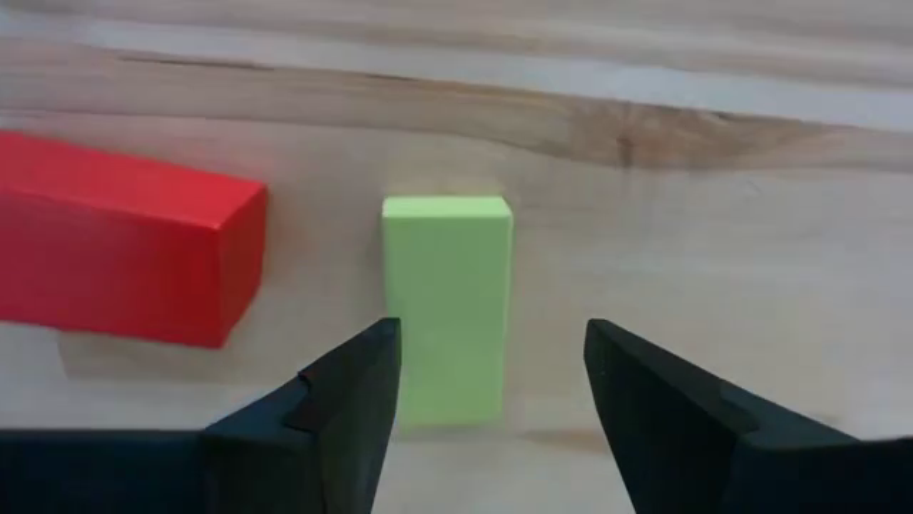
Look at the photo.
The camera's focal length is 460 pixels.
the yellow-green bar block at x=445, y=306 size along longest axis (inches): 2.6
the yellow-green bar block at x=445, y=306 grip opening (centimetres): 2.9
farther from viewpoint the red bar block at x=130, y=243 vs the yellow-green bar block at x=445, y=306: yellow-green bar block
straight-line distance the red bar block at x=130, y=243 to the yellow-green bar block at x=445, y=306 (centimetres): 6.5
